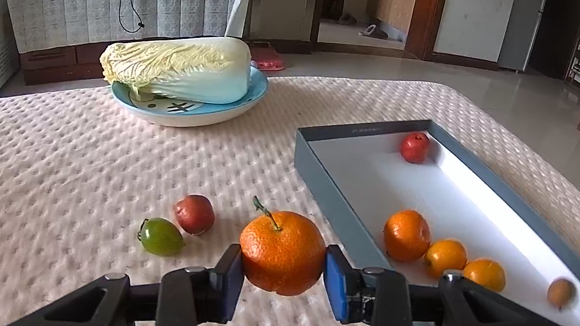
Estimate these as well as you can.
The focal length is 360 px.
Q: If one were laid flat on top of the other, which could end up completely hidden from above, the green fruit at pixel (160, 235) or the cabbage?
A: the green fruit
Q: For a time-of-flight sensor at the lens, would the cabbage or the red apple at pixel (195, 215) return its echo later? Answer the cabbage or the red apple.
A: the cabbage
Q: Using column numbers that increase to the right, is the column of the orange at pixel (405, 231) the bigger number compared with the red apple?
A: yes
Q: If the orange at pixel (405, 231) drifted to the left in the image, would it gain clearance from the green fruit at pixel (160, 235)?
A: no
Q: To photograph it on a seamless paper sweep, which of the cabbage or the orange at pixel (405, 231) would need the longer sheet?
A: the cabbage
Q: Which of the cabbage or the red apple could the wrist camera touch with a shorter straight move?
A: the red apple
